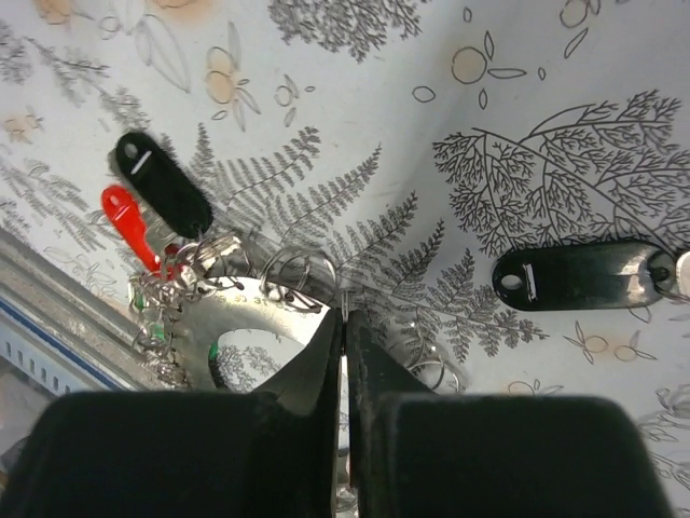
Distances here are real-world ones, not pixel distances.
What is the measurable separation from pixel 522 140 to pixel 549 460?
102 millimetres

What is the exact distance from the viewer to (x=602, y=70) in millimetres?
101

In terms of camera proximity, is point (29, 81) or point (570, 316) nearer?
point (570, 316)

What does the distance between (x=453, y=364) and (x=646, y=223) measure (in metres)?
0.080

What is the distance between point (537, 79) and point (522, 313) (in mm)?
73

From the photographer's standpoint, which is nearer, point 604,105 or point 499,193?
point 604,105

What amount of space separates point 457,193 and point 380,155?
27 mm

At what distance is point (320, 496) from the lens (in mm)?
66

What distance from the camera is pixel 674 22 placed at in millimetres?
92

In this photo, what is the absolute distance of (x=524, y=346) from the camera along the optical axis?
14.7 centimetres

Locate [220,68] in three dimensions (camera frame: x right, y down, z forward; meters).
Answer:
(-0.042, -0.064, 0.138)

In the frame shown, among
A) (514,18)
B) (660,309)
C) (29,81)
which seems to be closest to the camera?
(514,18)

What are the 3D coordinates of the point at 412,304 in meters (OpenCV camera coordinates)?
(0.023, 0.015, 0.156)

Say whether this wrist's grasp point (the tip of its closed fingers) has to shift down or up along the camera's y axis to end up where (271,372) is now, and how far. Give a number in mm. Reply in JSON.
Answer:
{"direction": "down", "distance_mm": 35}

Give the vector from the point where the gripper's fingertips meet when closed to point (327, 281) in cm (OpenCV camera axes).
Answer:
(-0.8, -1.2, 1.6)

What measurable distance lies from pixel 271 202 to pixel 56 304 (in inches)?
7.23

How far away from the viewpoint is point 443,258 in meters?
0.141

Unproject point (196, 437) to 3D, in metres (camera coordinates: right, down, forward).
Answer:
(-0.012, 0.013, 0.032)

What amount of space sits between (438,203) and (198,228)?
0.098 metres

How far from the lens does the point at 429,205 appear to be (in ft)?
0.440

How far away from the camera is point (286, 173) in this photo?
0.487 ft

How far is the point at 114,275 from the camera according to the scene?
0.712 ft

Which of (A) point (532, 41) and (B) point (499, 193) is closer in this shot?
(A) point (532, 41)

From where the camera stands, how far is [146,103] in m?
0.156

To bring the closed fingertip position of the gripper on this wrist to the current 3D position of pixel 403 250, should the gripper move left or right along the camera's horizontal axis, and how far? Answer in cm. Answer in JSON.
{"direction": "right", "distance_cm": 2.0}

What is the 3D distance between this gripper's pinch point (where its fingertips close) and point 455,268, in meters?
0.041

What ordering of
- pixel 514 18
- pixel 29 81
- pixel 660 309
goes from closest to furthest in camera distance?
1. pixel 514 18
2. pixel 660 309
3. pixel 29 81
